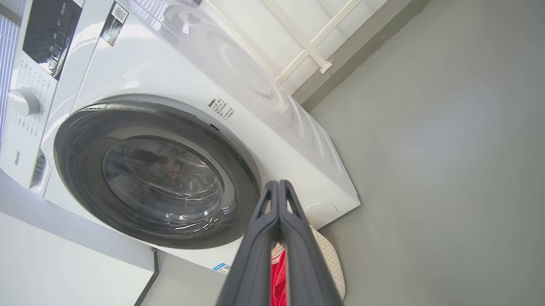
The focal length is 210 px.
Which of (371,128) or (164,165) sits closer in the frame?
(164,165)

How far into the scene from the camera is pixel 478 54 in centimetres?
58.9

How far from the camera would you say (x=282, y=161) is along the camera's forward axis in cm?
49.1

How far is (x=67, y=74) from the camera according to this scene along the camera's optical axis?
38.5 centimetres

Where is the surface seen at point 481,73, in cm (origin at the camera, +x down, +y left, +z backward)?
(-21.5, -57.5, -54.7)

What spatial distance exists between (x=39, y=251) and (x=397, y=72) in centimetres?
212.3

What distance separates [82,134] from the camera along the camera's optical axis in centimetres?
41.6

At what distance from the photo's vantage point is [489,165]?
0.410 metres

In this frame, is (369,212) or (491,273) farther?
(369,212)

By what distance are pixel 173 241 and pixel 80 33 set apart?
53.7cm

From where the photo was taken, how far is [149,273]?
1464 millimetres

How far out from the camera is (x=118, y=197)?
552mm

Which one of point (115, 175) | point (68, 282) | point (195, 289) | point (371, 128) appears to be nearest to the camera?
point (115, 175)

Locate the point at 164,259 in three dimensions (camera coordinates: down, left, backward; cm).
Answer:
(84.1, 83.0, -160.9)

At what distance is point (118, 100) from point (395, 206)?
2.137ft

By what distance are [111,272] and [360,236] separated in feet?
5.438

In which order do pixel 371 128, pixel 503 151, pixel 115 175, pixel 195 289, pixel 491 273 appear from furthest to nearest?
pixel 195 289 → pixel 371 128 → pixel 115 175 → pixel 503 151 → pixel 491 273

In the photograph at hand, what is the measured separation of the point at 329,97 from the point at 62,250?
1.833 metres

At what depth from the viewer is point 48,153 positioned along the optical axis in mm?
487

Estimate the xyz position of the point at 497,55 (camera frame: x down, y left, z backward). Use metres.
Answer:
(-0.263, -0.614, -0.536)

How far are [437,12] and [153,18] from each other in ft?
3.713

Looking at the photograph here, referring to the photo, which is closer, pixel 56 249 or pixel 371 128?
pixel 371 128

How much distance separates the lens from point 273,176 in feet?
1.677
